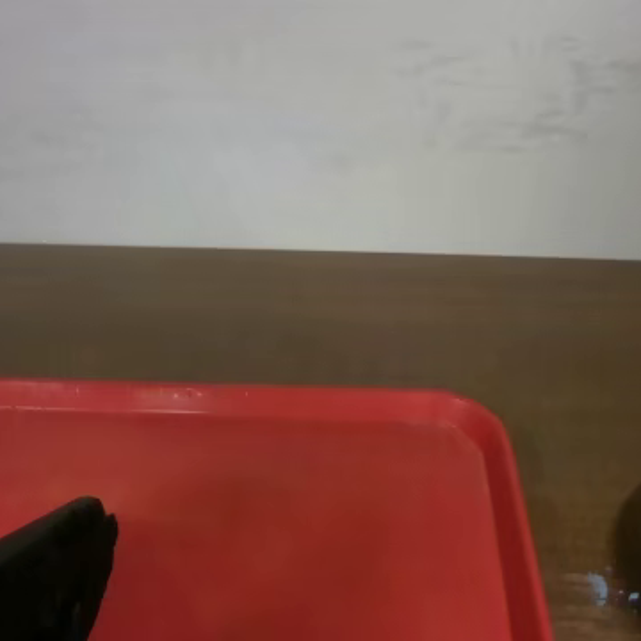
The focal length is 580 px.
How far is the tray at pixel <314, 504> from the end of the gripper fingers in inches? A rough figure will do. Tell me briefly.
It's 9 inches.
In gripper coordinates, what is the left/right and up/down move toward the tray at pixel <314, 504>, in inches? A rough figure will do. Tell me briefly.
Move 2 inches to the left and 6 inches down.
